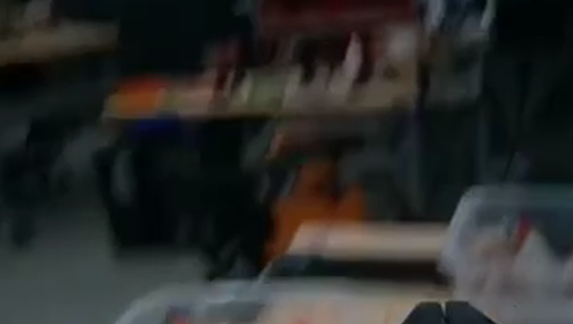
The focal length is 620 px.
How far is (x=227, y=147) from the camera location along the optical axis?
3.201 m

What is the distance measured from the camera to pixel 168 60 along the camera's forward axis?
3.892 meters

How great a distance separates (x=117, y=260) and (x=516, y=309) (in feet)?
9.484

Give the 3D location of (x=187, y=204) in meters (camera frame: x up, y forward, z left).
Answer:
(-0.199, 2.876, 0.429)

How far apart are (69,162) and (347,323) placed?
3686 millimetres

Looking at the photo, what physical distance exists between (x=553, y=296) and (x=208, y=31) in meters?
3.475

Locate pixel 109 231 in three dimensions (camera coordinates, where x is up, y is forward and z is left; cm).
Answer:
(-38.6, 352.2, 93.6)

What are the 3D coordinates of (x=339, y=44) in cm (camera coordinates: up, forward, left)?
(63.5, 346.7, -30.4)

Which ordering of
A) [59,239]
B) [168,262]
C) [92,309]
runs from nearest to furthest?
[92,309] → [168,262] → [59,239]

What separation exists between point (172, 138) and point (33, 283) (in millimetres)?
932

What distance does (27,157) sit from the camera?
3918 mm

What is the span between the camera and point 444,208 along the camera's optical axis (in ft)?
10.253

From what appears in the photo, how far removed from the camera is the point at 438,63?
293.9 cm

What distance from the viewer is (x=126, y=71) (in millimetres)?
3967

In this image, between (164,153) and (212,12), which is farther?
(212,12)

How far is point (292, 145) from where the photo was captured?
8.808 ft

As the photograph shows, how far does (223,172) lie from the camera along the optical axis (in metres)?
2.795

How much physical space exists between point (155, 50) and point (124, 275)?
1510 mm

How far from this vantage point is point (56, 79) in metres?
4.024

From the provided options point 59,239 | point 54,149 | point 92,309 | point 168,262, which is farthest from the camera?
point 54,149

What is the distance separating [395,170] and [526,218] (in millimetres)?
2431

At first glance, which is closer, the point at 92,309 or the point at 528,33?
the point at 528,33
